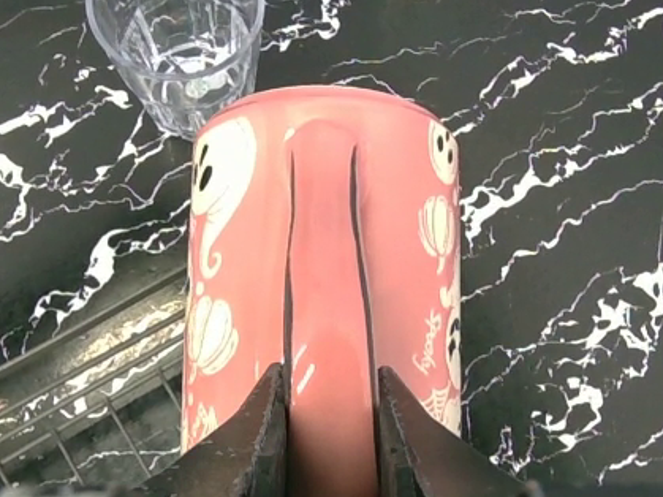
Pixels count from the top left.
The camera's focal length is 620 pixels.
Measured from the camera, pixel x=530, y=204 is 390 millimeters away.
The distance from the camera to pixel x=239, y=185 is 162 millimeters.
Pixel x=530, y=204 and pixel x=239, y=185 sit about 273 millimeters from each other.
The estimated depth of pixel x=440, y=206 from the camera is 174 millimeters.
